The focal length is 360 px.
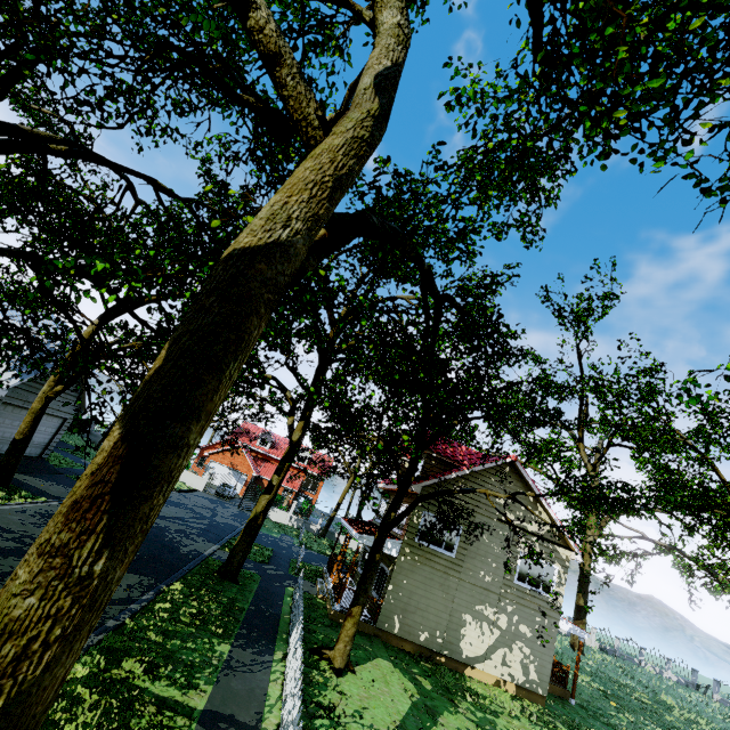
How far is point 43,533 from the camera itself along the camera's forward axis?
245 centimetres

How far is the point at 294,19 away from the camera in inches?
400

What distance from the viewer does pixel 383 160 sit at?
8664mm

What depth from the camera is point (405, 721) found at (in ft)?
32.2

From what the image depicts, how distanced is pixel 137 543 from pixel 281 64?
4.90m

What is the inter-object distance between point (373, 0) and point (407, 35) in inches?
43.4

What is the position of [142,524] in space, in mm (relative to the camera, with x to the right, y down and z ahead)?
(-1580, 1127, 2586)

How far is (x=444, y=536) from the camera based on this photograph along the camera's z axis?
1587 centimetres

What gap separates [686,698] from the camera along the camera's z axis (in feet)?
102

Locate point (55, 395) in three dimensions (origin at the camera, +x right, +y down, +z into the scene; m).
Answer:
(-13.63, 1.33, 16.06)

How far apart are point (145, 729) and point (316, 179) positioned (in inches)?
365

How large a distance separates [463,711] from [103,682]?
35.9 feet

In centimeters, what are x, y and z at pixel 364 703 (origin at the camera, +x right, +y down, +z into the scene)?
(-2, 919, 991)

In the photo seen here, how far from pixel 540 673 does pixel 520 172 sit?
19.9 metres

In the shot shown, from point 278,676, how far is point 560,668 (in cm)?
1719

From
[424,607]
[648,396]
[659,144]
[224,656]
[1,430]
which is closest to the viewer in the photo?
[659,144]

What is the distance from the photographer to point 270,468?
170 ft

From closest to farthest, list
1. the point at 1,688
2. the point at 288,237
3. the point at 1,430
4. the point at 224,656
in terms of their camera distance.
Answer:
the point at 1,688, the point at 288,237, the point at 224,656, the point at 1,430

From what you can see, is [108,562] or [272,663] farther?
[272,663]

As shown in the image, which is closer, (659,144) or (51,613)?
(51,613)

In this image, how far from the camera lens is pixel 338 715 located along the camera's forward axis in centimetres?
890

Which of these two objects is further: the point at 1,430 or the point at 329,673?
the point at 1,430

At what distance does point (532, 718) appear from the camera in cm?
1357
